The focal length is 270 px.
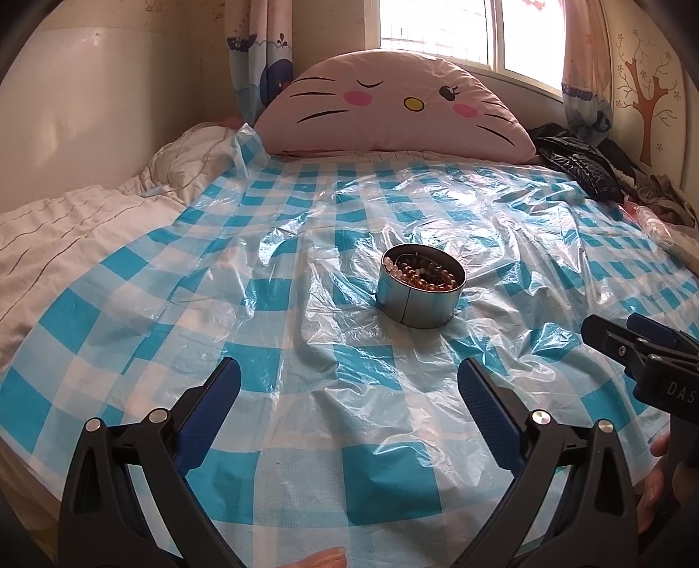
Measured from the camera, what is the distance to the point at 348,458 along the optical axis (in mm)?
146

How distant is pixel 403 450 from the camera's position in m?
0.15

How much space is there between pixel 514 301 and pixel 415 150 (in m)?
0.74

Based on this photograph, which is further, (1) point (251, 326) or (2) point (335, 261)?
(2) point (335, 261)

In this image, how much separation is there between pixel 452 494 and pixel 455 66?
1.25m

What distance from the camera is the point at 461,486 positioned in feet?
0.39

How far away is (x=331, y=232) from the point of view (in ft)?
1.36

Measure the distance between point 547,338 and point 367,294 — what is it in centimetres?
22.3

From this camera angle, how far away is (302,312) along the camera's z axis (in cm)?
27.7

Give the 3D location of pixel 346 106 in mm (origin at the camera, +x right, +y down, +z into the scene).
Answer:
(-4, -606, 774)

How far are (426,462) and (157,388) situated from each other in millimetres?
203

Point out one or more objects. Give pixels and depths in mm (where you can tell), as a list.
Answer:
- round metal tin [419,306]: 265 mm
- pink cat-face cushion [388,109]: 779 mm
- black padded garment [576,164]
- crinkled plastic sheet [305,244]: 387 mm
- bright window [454,31]

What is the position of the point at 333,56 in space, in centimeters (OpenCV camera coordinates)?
(-5.9, -95.1, 81.9)

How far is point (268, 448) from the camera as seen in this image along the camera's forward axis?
15.2 cm

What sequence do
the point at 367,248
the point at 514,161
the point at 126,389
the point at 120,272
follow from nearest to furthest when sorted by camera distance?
the point at 126,389, the point at 120,272, the point at 367,248, the point at 514,161

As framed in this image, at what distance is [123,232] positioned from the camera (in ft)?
0.91

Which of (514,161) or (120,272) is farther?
(514,161)

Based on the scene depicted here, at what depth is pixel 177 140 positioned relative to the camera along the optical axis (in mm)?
652
